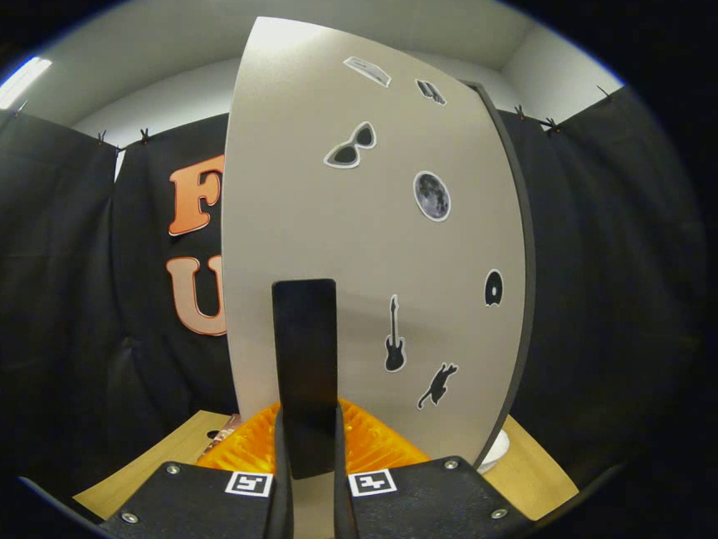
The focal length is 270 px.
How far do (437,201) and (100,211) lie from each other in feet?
3.675

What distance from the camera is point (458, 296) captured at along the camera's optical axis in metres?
0.188

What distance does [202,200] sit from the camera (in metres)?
0.708

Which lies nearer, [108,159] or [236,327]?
[236,327]

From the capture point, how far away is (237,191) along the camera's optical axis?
136 mm

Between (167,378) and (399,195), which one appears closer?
(399,195)

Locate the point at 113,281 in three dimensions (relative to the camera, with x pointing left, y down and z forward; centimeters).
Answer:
(85.5, 3.8, 64.4)

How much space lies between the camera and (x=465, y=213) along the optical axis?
189mm

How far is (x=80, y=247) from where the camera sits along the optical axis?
52.8 centimetres

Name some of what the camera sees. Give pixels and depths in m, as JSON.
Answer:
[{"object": "black door handle", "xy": [305, 374], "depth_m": 0.137}, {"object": "cabinet door", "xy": [356, 250], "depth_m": 0.162}]

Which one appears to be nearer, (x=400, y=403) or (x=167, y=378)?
(x=400, y=403)

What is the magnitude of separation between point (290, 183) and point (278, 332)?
0.098m

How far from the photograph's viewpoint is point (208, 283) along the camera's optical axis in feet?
2.258

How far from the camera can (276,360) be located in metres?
0.130

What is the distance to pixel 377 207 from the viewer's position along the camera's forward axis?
0.168m

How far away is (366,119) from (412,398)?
234 mm

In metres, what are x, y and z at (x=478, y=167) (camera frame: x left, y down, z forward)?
(-0.104, -0.096, 0.193)

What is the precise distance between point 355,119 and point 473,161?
0.103 meters
